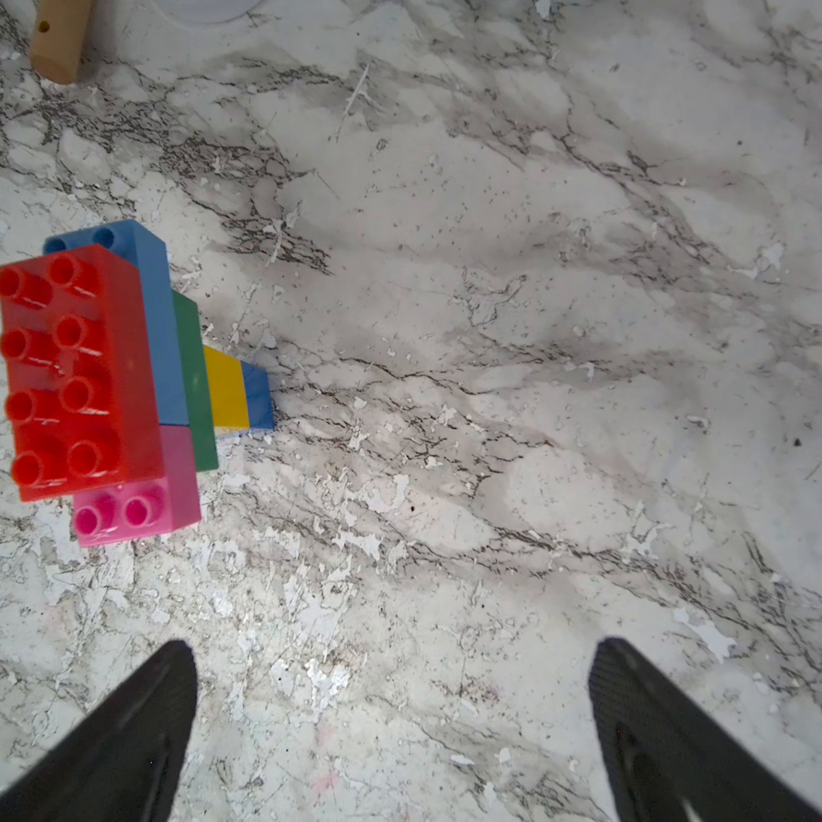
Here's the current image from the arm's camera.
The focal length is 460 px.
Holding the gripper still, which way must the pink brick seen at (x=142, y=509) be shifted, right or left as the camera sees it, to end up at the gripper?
right
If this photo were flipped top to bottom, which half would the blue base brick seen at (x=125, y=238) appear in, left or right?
left
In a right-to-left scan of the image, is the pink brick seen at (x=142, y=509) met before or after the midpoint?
after
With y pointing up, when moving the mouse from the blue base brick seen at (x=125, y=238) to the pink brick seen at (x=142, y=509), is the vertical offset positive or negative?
negative
